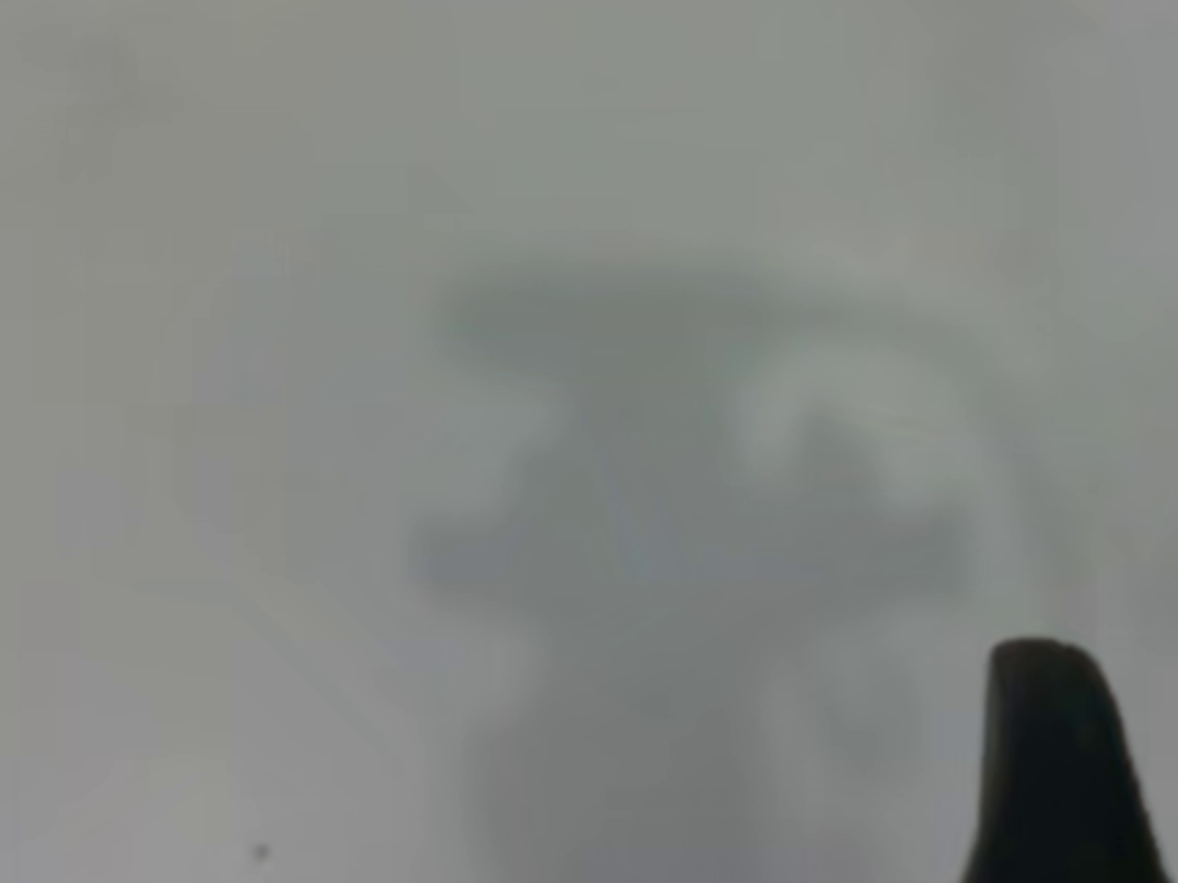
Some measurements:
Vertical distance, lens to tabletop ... 52.7 cm
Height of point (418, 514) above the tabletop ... 0.0 cm
